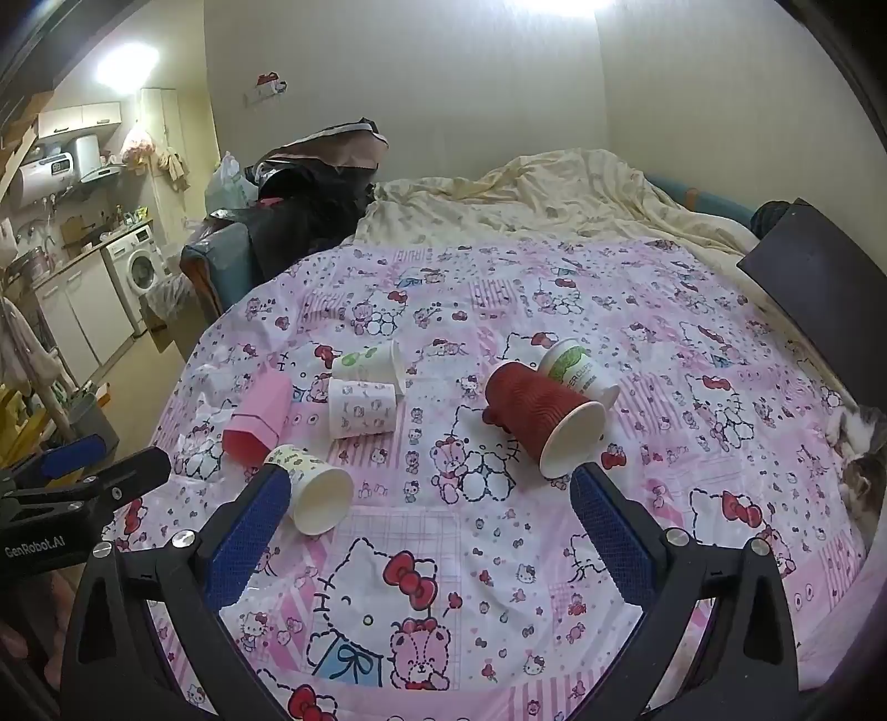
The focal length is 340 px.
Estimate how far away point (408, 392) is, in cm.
44.1
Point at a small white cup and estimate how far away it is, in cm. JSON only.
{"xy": [321, 497], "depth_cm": 28.0}
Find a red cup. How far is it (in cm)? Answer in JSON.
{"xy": [559, 426], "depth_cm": 27.6}
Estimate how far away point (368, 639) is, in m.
0.193
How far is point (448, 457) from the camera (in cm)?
35.1
